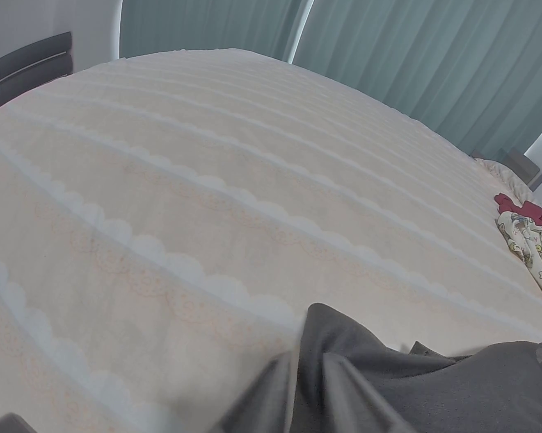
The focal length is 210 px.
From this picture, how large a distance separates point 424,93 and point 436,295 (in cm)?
147.1

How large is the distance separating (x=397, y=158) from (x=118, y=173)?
16.45 inches

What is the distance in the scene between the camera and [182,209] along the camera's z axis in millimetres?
154

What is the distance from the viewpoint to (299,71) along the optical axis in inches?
33.23

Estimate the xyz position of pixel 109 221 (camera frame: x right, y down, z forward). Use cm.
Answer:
(-11.3, 0.0, 13.2)

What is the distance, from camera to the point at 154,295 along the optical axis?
0.106 metres

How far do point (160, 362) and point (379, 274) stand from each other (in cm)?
15.6

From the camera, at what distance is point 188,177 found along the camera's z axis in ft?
0.592

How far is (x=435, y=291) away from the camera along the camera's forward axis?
0.146 m

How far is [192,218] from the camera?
0.149m

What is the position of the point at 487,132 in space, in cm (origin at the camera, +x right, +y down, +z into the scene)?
(145.0, -65.7, 97.9)

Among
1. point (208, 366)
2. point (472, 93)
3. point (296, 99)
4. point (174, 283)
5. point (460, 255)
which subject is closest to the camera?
point (208, 366)

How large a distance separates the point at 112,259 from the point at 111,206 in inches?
1.90

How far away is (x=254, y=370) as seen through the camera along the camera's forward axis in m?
0.088

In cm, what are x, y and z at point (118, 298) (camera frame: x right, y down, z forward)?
(-8.4, 4.1, 9.9)

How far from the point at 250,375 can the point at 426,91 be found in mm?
1603

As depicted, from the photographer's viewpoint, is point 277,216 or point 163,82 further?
point 163,82

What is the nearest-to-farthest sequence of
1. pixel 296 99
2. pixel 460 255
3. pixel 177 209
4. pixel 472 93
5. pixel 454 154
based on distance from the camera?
pixel 177 209, pixel 460 255, pixel 296 99, pixel 454 154, pixel 472 93

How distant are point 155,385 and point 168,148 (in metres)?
0.201

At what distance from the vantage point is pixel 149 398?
6.9 cm

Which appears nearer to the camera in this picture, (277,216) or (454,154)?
(277,216)

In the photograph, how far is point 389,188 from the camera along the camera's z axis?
0.830ft
